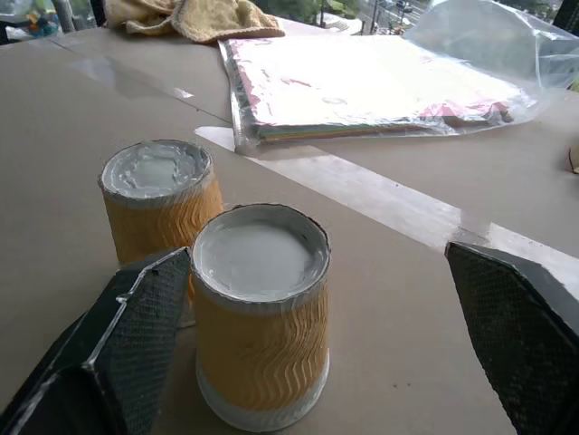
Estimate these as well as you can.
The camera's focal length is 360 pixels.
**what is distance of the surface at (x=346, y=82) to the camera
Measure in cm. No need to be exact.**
That's 43 cm.

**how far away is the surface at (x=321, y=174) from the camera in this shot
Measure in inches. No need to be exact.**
Somewhere near 12 in.

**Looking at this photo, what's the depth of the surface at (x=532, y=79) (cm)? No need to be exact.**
I'd estimate 41 cm.

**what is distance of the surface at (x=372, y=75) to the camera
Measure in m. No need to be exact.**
I'd say 0.44 m.

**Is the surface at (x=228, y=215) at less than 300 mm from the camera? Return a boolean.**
True

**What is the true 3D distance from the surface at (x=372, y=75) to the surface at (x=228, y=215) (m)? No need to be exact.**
Around 0.37 m, point to point.

